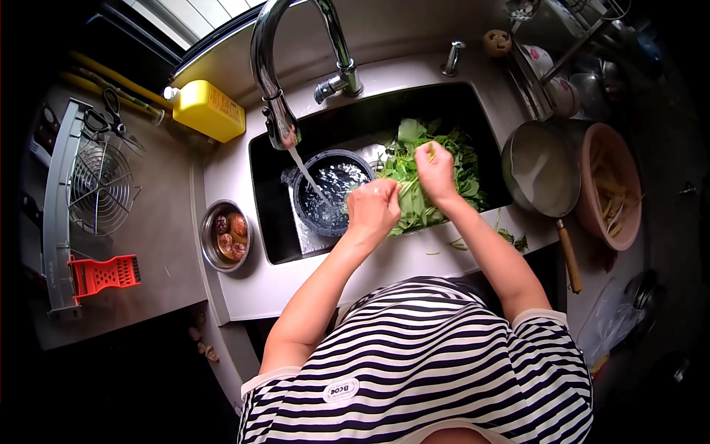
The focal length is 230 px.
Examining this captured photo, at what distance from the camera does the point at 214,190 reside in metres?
0.533

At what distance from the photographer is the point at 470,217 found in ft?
1.090

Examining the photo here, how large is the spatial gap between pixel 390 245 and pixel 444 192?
185mm

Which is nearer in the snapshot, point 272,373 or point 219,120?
point 272,373

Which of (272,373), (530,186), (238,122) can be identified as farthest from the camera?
(238,122)

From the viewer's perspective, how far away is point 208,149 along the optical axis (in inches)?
20.11

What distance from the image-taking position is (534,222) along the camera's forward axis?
44.6 centimetres

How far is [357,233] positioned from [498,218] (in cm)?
34.2

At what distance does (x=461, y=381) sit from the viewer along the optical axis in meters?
0.163

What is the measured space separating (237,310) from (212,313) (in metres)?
0.073

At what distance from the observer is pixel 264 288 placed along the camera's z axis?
51.1 centimetres

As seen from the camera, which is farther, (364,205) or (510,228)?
(510,228)

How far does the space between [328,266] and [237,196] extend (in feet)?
1.244

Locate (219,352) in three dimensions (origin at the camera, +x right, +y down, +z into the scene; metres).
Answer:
(-0.417, 0.339, 0.473)

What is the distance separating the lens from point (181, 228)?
45.7 cm

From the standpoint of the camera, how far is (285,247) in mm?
682

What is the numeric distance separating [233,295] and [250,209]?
0.778 ft

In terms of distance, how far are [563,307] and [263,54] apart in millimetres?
834

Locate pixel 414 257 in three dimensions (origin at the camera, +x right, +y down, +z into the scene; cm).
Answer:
(9.9, 5.5, 47.8)

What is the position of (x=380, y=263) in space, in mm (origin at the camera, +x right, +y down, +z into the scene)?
(28, 68, 485)

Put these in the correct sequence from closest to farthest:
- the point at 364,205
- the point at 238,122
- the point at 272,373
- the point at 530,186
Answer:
1. the point at 272,373
2. the point at 364,205
3. the point at 530,186
4. the point at 238,122

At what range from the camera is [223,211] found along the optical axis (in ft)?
1.679

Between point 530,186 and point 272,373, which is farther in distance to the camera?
point 530,186
